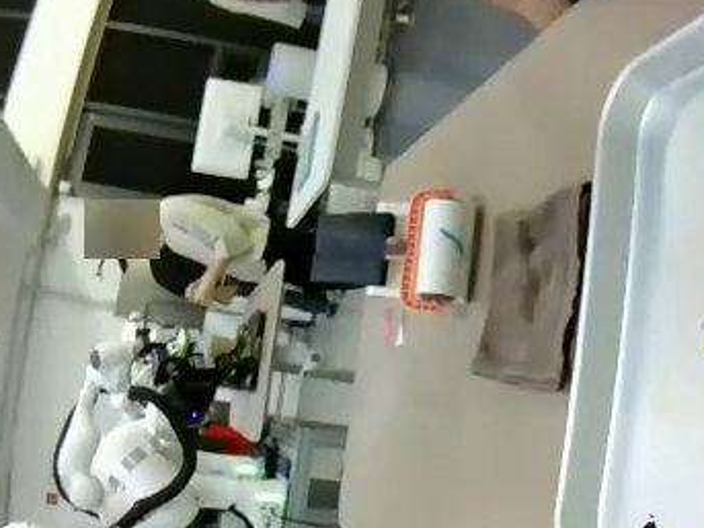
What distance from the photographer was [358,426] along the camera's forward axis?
115.2cm

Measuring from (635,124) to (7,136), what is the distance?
475.3 centimetres

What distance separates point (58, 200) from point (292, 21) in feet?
7.964

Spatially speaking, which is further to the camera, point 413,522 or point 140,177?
point 140,177

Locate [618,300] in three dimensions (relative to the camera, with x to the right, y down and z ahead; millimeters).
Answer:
(181, 23, 489)

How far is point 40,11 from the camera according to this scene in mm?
5779

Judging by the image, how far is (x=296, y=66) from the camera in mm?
4666

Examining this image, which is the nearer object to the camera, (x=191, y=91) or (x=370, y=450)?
(x=370, y=450)

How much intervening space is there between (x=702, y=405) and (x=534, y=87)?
41.4 centimetres

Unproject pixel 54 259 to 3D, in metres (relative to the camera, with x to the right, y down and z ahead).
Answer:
(-2.437, -0.066, 5.837)

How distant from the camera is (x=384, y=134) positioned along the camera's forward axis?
4.297 meters

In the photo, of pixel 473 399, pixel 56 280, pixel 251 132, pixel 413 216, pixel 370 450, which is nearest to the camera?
pixel 473 399

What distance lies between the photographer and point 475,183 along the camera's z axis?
840mm

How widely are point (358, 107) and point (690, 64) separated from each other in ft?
5.090

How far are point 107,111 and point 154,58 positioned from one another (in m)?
0.625

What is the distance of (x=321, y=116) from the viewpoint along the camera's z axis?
2.097m

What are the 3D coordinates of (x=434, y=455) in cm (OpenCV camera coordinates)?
(9.0, 21.0, 80.8)

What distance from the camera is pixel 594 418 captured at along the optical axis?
0.476 meters

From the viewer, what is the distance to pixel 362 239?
0.829m

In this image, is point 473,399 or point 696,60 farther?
point 473,399

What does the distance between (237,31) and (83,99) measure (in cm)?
148.0

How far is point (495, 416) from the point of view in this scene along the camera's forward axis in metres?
0.669

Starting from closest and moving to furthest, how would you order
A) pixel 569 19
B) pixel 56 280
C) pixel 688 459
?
pixel 688 459
pixel 569 19
pixel 56 280
